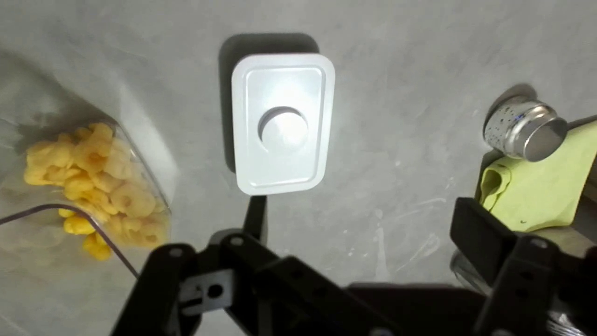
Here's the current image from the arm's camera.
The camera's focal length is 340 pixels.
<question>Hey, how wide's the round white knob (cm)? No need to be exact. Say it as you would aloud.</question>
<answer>five centimetres</answer>
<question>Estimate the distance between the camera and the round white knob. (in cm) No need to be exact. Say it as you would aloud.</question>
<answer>thirty-five centimetres</answer>
